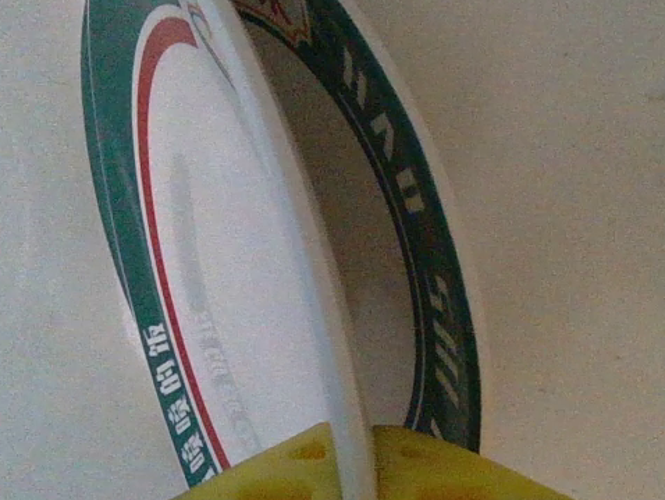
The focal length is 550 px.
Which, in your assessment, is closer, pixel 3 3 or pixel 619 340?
pixel 619 340

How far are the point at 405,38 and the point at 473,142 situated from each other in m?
0.031

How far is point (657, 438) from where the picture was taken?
12.6 cm

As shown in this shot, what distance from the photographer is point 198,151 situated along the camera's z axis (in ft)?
0.545

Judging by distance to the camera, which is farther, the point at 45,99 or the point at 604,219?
the point at 45,99

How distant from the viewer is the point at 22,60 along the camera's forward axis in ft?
0.780

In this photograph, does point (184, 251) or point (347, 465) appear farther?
point (184, 251)

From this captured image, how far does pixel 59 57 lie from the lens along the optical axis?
0.222m

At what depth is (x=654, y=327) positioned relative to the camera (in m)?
0.119

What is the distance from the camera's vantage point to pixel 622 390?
127 millimetres

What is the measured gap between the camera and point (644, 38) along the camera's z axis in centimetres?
10.3

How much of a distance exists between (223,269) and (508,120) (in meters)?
0.100

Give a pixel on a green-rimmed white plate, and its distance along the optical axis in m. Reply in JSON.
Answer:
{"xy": [239, 277], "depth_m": 0.173}

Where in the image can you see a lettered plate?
[430,279]

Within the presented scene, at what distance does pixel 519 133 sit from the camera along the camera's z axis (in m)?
0.123

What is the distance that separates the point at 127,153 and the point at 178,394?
0.093 m

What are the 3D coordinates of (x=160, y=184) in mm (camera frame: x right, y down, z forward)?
(-58, -22, 188)

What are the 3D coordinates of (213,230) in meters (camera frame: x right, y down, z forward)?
(-0.038, -0.006, 0.176)

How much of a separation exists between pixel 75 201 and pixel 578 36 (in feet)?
0.727
